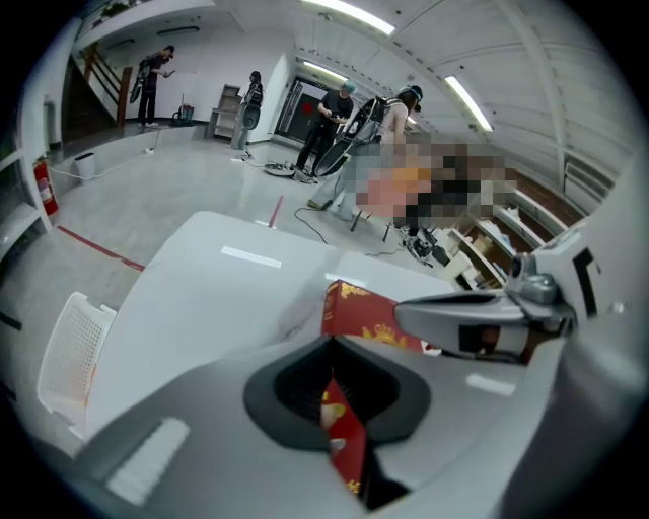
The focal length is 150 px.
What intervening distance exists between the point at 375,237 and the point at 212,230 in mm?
1692

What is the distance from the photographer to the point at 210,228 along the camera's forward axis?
0.26m

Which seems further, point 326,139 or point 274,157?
point 274,157

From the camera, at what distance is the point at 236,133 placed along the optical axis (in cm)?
217.8

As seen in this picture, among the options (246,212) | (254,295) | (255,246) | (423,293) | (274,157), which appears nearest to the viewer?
(254,295)

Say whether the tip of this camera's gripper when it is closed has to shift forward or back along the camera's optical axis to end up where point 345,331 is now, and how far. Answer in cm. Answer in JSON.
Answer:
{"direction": "forward", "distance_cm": 7.3}

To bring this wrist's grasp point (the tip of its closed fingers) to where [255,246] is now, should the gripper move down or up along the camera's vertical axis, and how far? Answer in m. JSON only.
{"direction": "up", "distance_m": 0.075}

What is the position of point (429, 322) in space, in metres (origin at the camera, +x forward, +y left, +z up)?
(0.102, -0.078, -0.051)

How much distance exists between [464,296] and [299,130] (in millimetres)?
7726

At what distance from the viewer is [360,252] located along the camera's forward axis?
1323 millimetres

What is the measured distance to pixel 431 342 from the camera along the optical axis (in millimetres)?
99

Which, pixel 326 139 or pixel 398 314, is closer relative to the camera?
pixel 398 314

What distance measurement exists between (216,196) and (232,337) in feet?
4.38

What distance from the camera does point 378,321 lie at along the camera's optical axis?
0.21m

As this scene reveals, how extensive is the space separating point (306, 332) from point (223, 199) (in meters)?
1.31

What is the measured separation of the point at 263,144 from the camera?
11.393ft

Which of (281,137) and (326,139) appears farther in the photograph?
(281,137)

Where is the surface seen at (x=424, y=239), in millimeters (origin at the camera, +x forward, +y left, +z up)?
(3012, -2067, 399)

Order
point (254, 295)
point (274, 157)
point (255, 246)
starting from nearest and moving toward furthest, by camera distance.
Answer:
point (254, 295) < point (255, 246) < point (274, 157)

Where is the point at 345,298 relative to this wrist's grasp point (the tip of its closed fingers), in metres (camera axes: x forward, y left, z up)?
(0.113, -0.016, -0.007)

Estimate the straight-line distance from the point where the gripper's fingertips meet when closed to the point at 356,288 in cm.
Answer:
14.2

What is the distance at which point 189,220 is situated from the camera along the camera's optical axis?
0.808 ft

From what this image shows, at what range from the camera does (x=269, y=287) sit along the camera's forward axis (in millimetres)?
232

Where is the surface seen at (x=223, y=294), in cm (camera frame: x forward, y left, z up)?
(18.9, 15.0, -5.2)

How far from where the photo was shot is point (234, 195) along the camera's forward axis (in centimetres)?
115.1

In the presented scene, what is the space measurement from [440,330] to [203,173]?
2.00 m

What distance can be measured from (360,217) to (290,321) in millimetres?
2005
